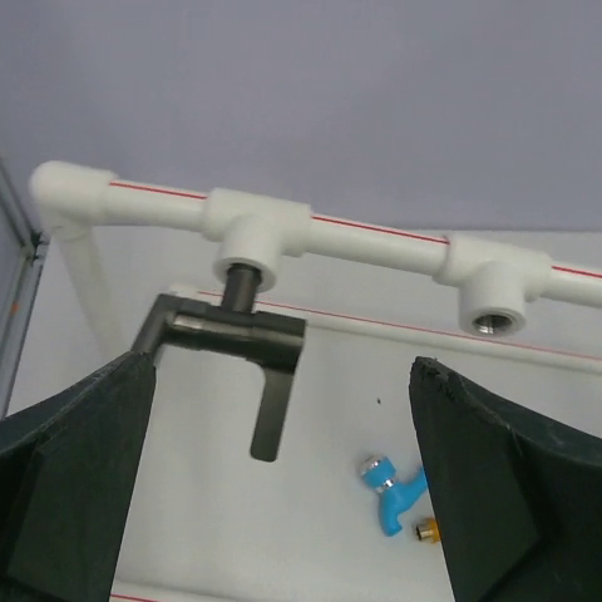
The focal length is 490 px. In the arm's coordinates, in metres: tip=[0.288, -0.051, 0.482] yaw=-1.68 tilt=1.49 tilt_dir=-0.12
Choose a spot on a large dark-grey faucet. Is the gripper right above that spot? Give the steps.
Large dark-grey faucet: pixel (238, 336)
Where the gripper would land: (247, 568)
Offset right in the image ≈ -0.016 m
Offset up in the image ≈ 0.061 m
Image right, in the arm's axes = (cos(yaw), sin(yaw)) = (cos(-1.68), sin(-1.68)) = (-0.109, -0.994)
Image up, in the arm's axes = (-sin(yaw), cos(yaw)) = (0.994, -0.109)
Move = offset right · image right + offset up · image up = -0.016 · (-0.109, -0.994) + 0.061 · (0.994, -0.109) = (0.062, 0.009) m
Target = tip + move = (0.288, -0.051) + (0.062, 0.009) = (0.350, -0.042) m
Distance to move = √(0.062² + 0.009²) = 0.063 m
Lined up (within 0.02 m)? 0.063 ≥ 0.02, so no
